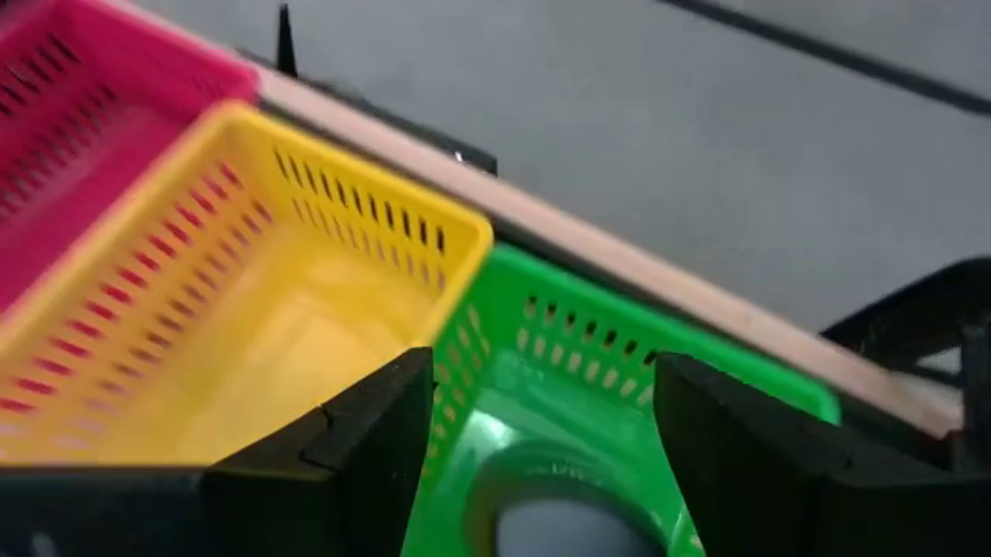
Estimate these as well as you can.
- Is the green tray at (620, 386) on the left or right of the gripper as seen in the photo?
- Pretty sure it's right.
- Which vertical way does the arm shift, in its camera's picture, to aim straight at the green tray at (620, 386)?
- Direction: down.
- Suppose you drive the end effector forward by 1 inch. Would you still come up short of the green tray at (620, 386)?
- Yes.
